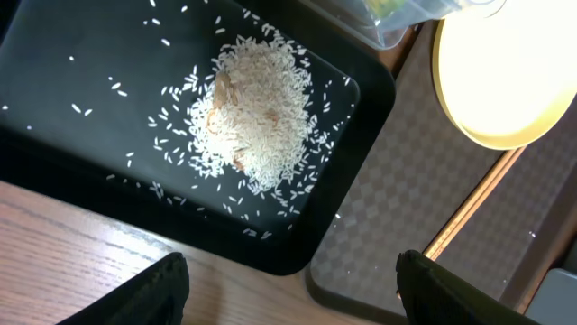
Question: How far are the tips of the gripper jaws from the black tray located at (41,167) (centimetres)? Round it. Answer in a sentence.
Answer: The separation between the fingertips and the black tray located at (41,167) measures 21 centimetres.

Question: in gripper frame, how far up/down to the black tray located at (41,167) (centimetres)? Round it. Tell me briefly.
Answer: Go 2 centimetres down.

